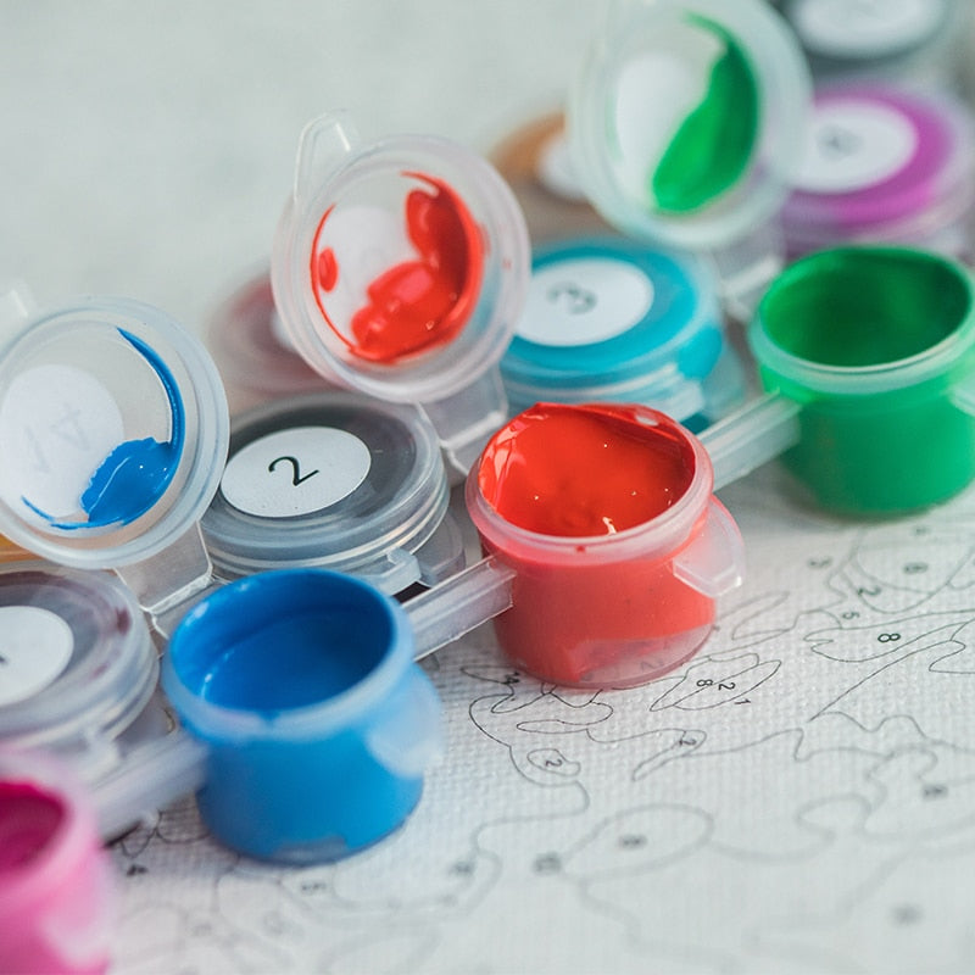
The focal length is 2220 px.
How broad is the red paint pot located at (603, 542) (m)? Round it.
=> ~0.02 m
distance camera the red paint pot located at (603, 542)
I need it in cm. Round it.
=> ~19 cm
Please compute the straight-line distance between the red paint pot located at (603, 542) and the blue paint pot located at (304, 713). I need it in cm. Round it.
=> ~3 cm
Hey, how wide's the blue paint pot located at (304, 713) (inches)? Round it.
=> ~1 in
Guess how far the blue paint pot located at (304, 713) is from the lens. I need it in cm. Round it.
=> ~18 cm
